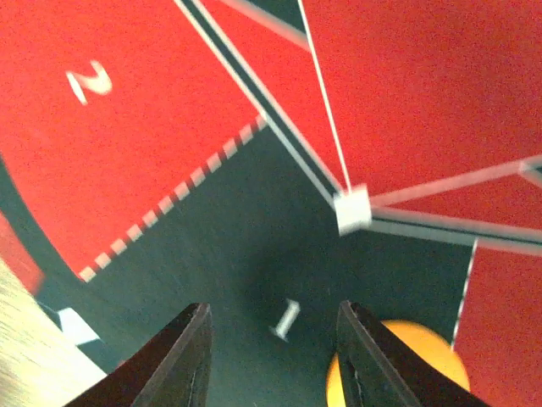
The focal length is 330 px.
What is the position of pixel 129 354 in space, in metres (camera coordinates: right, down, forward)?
(-0.051, 0.055, 0.119)

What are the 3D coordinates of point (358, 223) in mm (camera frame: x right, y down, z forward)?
(32, 7, 117)

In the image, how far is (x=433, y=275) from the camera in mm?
117

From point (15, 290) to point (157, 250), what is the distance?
5.7 centimetres

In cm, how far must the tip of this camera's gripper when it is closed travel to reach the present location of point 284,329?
2.5

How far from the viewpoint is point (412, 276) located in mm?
117

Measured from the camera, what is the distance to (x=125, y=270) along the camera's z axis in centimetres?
11.9

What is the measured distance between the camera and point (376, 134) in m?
0.12

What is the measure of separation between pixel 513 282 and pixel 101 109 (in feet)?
0.53

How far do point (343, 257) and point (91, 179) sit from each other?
3.75 inches

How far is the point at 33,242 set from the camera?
120mm

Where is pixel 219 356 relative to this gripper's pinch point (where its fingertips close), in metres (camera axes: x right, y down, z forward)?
(-0.019, 0.021, 0.023)

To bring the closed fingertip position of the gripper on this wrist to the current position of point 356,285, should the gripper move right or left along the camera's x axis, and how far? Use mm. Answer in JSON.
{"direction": "right", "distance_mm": 29}

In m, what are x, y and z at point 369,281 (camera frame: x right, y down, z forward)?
(0.036, 0.028, 0.117)

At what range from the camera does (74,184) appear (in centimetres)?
11.9

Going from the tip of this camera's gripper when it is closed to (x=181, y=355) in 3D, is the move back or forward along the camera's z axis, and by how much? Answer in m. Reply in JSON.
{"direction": "back", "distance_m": 0.029}

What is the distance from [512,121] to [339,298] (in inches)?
3.46

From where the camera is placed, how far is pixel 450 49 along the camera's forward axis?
11.7cm

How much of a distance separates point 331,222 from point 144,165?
70mm

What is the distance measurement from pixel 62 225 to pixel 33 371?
56 mm

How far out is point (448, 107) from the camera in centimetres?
11.7

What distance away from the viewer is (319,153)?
11.8 centimetres
